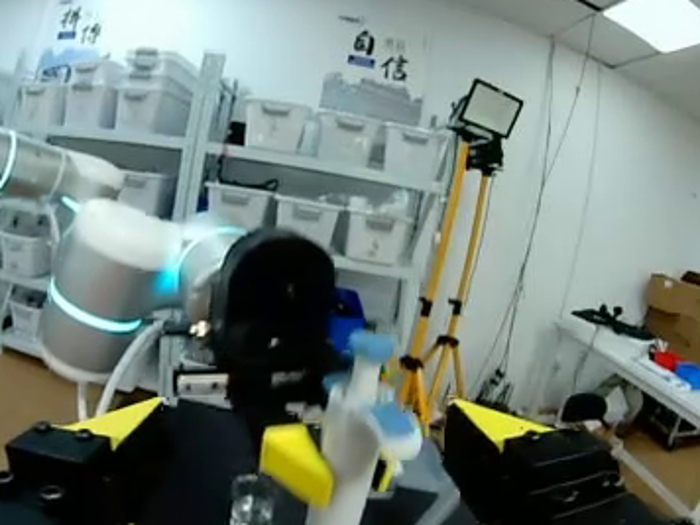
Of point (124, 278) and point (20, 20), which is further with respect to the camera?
point (20, 20)

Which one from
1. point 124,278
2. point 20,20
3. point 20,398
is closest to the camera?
point 124,278

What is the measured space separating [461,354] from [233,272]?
2.593 m

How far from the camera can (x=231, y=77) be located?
7.185 feet

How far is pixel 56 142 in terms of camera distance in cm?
206.7

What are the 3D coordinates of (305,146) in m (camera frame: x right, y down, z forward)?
(-0.219, -0.588, 2.040)

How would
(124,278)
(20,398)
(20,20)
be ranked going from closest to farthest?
(124,278) < (20,398) < (20,20)

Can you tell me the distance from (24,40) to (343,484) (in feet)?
10.942

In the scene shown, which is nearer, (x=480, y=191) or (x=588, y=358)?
(x=480, y=191)

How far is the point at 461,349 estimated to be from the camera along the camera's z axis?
102.97 inches

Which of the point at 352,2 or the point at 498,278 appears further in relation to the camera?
the point at 498,278

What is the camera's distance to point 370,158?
2.028 m

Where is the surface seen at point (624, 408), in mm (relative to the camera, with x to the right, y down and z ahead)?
(1900, 982, 2261)

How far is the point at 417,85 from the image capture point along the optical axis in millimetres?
2318

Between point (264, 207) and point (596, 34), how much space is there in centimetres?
239.4

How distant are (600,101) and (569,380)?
204.9 centimetres

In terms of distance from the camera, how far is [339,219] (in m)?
1.926

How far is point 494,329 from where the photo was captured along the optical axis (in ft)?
8.567

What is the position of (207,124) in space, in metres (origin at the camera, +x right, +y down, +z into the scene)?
(-0.640, -0.630, 1.737)

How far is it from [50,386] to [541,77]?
3542 millimetres

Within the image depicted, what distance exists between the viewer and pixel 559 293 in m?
2.644

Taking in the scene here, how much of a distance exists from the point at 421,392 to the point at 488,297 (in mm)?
975

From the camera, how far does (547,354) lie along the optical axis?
2703 millimetres
